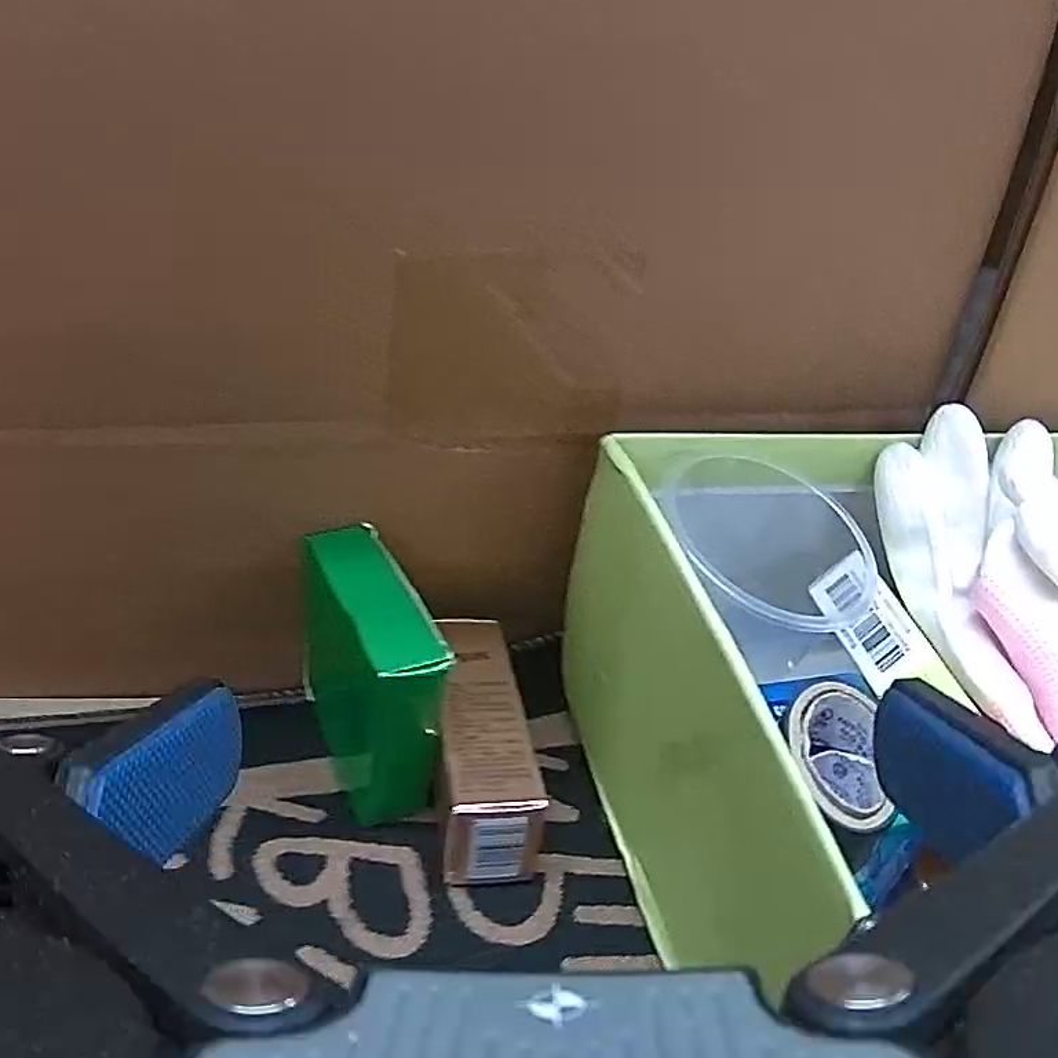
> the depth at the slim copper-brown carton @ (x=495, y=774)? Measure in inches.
The depth is 10.2 inches.
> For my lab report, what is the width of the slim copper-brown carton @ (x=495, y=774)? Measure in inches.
Around 1.0 inches across.
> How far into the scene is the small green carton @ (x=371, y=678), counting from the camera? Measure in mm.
Roughly 252 millimeters from the viewpoint.
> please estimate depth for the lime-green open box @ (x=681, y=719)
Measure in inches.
The camera is 10.3 inches from the lime-green open box @ (x=681, y=719).
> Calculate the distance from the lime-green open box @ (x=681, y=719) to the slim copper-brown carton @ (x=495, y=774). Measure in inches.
Roughly 2.0 inches.
